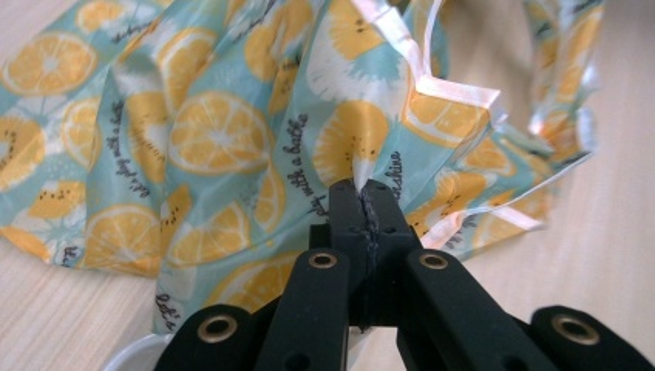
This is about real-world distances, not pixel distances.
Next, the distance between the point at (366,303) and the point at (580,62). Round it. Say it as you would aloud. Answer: Twenty-two centimetres.
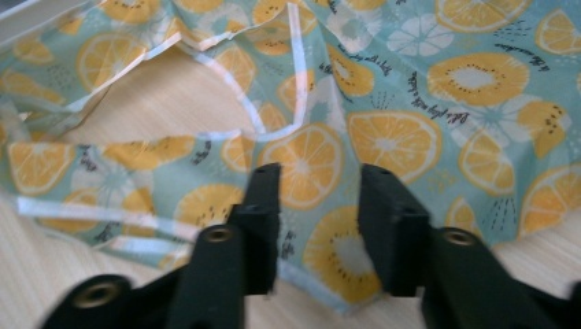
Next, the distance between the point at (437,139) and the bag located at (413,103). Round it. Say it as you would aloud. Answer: Three centimetres.
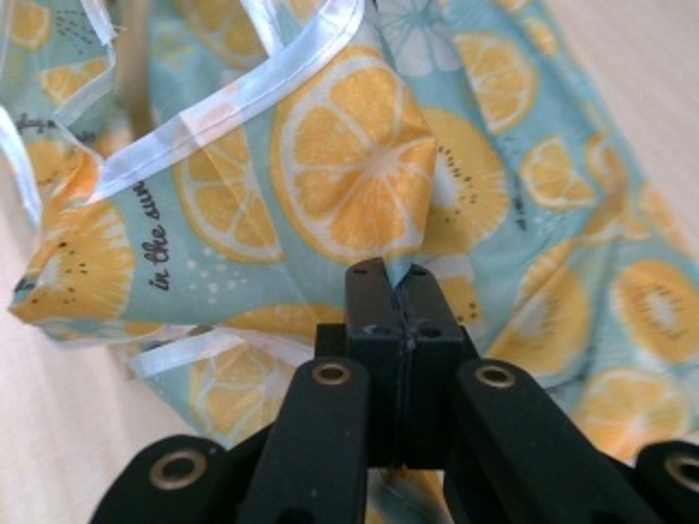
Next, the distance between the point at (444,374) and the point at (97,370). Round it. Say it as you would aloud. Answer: Sixteen centimetres.
